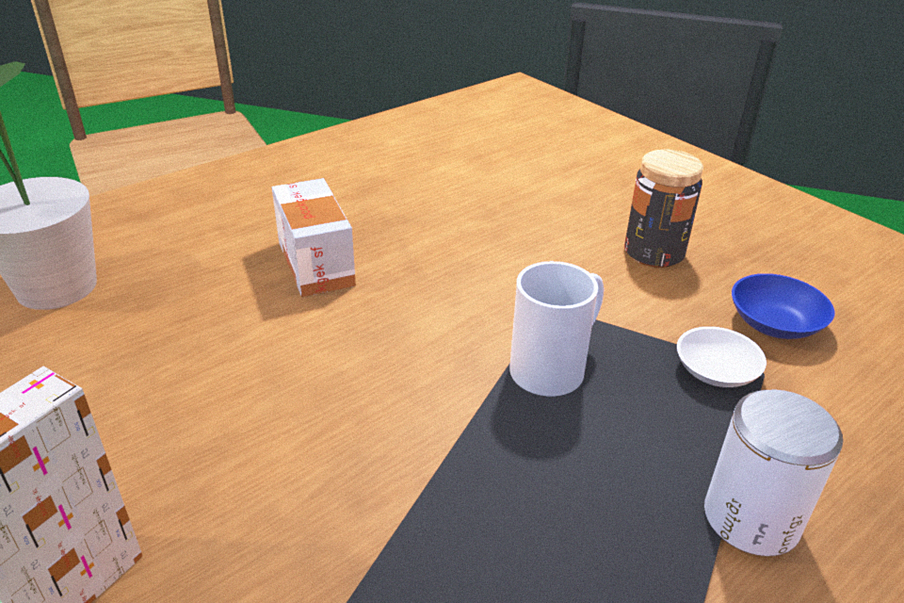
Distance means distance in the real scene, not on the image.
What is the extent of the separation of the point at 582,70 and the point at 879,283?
0.951 m

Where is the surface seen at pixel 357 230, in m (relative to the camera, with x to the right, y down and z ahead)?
(-0.118, -0.089, 0.964)

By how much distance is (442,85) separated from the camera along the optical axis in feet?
9.794

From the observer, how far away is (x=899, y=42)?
2.444 metres

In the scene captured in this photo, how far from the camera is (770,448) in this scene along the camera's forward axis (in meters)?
0.531

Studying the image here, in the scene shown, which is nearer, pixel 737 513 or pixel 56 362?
pixel 737 513

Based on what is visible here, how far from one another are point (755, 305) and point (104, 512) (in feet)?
2.180

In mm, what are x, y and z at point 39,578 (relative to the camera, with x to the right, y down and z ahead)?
(-267, 179, 501)

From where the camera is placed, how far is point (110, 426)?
2.261 feet

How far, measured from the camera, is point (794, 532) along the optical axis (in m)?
0.573

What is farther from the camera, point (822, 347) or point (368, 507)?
point (822, 347)

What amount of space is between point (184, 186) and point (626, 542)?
2.470 ft

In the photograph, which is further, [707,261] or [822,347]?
[707,261]

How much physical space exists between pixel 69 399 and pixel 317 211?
41.5cm

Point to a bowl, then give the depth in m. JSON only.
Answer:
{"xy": [720, 356], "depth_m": 0.772}

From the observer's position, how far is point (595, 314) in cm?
76.4

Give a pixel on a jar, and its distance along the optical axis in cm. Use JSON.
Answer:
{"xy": [663, 207], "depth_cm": 85.7}

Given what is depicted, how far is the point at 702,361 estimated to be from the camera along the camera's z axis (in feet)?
2.512

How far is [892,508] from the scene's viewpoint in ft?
2.074
